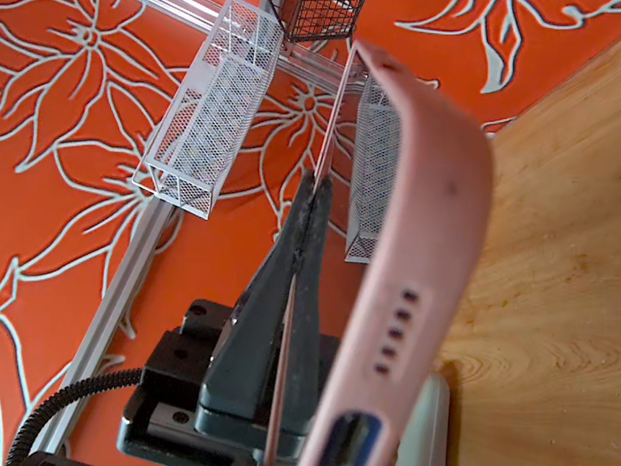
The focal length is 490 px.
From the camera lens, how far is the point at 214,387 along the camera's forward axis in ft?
0.595

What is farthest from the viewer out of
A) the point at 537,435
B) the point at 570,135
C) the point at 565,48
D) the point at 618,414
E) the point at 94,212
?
the point at 94,212

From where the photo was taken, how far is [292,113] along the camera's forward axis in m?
0.802

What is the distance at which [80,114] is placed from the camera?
73.1 cm

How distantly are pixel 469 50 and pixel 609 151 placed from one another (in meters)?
0.262

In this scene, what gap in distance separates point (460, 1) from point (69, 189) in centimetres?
58.8

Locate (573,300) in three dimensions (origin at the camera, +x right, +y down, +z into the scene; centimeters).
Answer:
(23.3, 5.4, 43.1)

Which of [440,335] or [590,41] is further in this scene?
[590,41]

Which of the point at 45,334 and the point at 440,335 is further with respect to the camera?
the point at 45,334

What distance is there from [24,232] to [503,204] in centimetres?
65.6

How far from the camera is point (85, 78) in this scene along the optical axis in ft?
2.440

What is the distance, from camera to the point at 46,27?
74.8cm

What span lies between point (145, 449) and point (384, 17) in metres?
0.618

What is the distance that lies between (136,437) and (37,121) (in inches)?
26.22

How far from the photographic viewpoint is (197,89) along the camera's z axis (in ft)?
1.968

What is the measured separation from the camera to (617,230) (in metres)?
0.406

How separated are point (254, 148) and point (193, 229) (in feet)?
0.511

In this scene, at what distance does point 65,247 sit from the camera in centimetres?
68.9

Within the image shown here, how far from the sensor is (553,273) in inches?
18.53

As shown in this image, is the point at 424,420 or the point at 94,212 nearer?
the point at 424,420

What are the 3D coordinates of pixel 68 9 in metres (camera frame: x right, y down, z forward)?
(-0.387, -0.337, 0.761)

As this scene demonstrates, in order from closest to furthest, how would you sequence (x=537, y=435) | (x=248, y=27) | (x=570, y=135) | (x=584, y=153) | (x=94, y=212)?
(x=537, y=435)
(x=584, y=153)
(x=570, y=135)
(x=248, y=27)
(x=94, y=212)

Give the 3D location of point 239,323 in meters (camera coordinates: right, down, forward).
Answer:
(-0.026, 0.031, 0.183)
